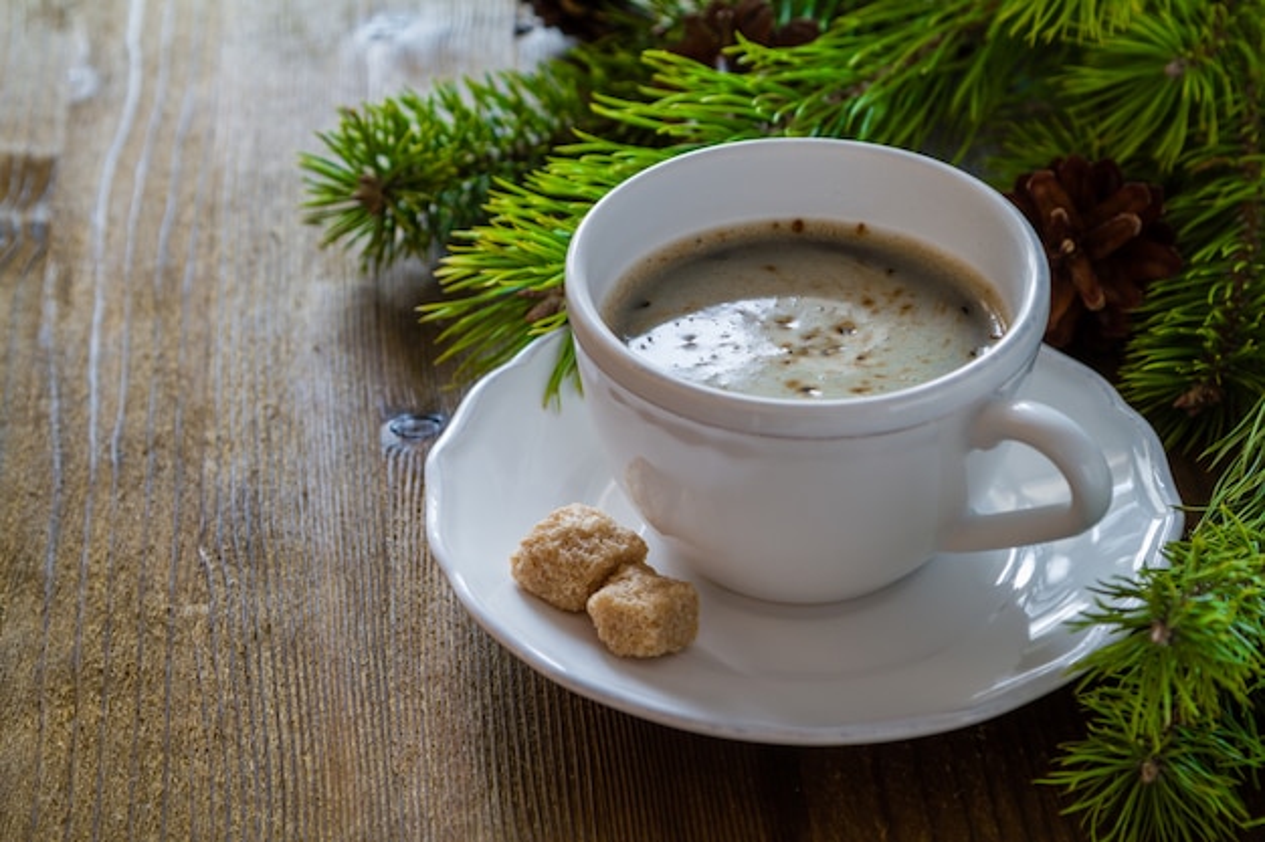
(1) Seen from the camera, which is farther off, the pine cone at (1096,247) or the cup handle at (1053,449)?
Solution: The pine cone sits farther back.
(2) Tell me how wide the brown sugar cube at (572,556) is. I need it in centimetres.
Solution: Just about 2.5 cm.
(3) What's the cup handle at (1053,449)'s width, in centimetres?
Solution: 2.8 cm, roughly.
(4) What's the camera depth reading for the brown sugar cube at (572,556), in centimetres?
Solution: Looks like 46.8 cm.
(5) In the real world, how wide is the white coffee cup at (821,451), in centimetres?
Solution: Looks like 9.1 cm.
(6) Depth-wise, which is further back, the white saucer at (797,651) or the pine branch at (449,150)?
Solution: My answer is the pine branch.
